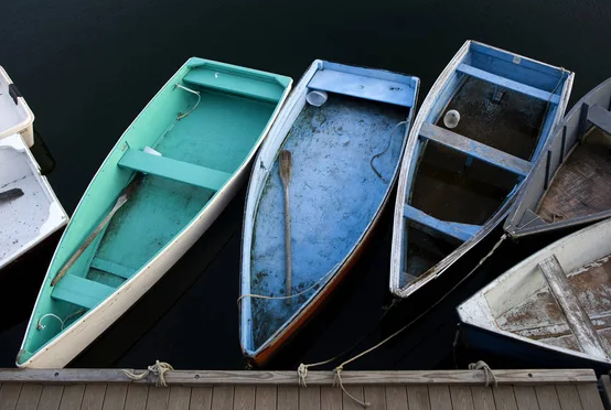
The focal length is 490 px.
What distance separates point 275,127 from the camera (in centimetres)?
806

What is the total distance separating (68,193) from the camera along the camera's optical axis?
8722mm

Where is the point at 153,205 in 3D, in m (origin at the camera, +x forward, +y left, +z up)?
(7.83, 2.41, -0.01)

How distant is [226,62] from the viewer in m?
10.6

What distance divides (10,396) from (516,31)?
1099 cm

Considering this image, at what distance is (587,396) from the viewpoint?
4.62 metres

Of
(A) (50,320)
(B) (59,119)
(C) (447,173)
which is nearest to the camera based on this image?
(A) (50,320)

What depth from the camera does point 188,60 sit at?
9814 millimetres

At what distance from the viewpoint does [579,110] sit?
288 inches

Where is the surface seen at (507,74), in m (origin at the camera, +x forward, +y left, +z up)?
(8.73, -3.58, 2.32)

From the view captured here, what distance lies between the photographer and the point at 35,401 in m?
4.84

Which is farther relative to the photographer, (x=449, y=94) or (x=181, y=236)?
(x=449, y=94)

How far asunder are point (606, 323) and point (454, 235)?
7.16 feet

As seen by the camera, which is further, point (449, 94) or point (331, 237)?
point (449, 94)

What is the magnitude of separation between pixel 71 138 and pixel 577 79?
32.6ft

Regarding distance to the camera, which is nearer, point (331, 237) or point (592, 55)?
point (331, 237)

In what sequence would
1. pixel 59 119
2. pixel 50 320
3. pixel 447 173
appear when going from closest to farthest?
pixel 50 320, pixel 447 173, pixel 59 119

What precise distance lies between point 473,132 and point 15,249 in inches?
288

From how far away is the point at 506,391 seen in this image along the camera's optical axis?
4663mm

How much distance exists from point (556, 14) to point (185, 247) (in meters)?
9.43

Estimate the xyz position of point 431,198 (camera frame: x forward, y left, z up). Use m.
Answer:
(7.49, -1.91, 0.09)

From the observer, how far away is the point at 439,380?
15.3ft

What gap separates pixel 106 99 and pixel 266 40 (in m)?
3.63
